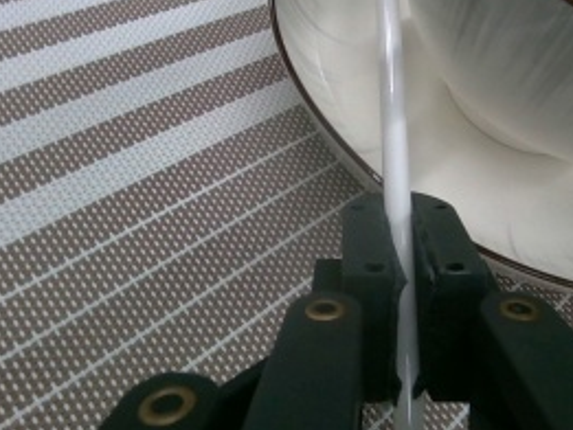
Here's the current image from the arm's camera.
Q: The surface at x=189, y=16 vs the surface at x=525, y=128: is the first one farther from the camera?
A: Yes
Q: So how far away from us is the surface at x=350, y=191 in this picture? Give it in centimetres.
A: 14.4 cm
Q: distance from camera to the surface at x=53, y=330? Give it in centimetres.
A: 11.6 cm
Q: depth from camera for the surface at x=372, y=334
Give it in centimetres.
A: 7.8 cm
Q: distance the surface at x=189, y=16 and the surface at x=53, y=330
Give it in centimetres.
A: 11.1 cm
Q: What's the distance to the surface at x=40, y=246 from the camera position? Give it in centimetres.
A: 12.5 cm
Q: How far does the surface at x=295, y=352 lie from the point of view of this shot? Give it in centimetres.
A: 6.2 cm
